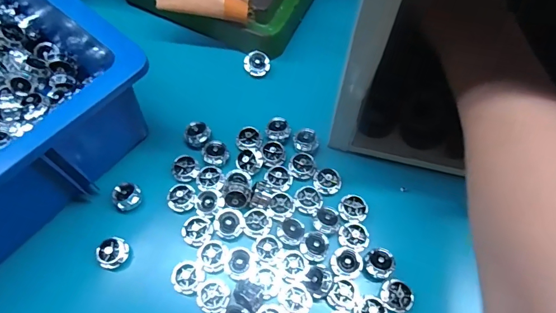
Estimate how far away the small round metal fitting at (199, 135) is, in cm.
38.0
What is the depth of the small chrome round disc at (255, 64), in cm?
41.1
